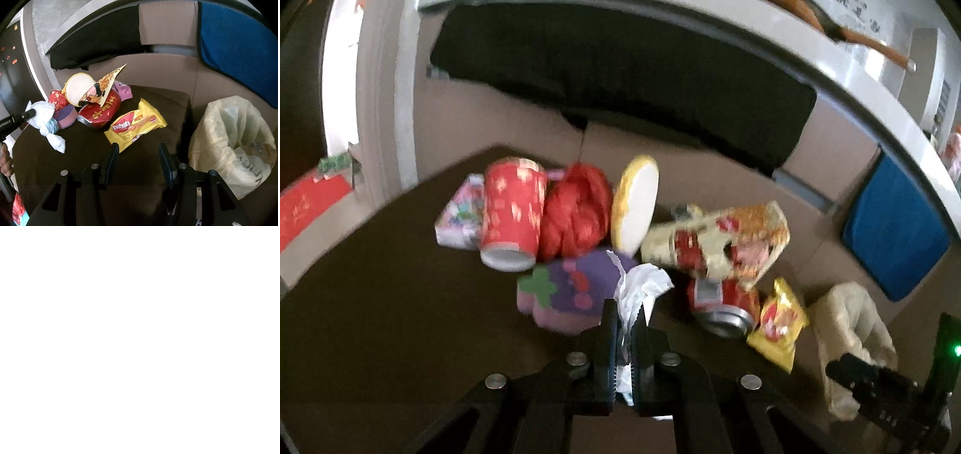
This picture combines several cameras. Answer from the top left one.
Is it more than 10 centimeters from the camera to the red crushed can at (102, 111)? Write 1 for yes and 0 for no. Answer: 1
Can you tell if point (152, 159) is closer to the camera than the yellow snack packet at (137, 125)? Write 1 for yes and 0 for no. Answer: 1
Who is nearer to the camera, the round white lid at (78, 90) or point (96, 141)? Answer: Point (96, 141) is in front.
How far back from the lens is the black cloth at (97, 38)? Roughly is fine. Answer: Somewhere near 26 centimeters.
How far is it from the yellow snack packet at (137, 125) over to the round white lid at (78, 90)? Roughly is fine. Answer: ~22 centimeters
Camera-to-purple sponge at (66, 116) range? Roughly is fine. Answer: Somewhere near 24 centimeters.
How much distance separates the camera from the cardboard wall at (167, 69)? Roughly is fine. Answer: 27 centimeters.
the depth at point (126, 125)? Roughly is fine. Answer: 21 centimeters, roughly.
